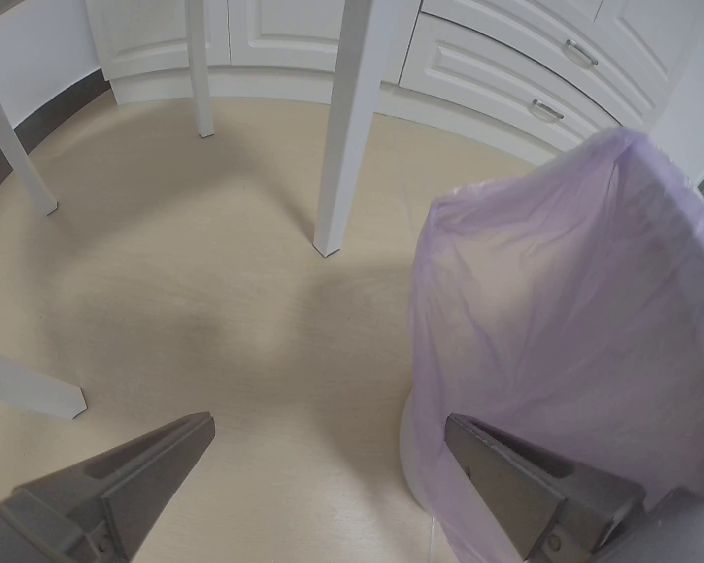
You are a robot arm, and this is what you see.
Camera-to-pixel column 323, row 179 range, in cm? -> 22.7 centimetres
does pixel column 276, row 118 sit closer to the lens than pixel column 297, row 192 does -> no
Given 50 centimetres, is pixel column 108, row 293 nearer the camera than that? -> yes
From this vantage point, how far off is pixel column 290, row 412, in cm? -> 20.5 centimetres
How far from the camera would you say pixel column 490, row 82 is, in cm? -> 48.7 centimetres
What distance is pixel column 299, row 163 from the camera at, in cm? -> 40.6 centimetres
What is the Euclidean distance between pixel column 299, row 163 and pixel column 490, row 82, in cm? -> 52.1 centimetres
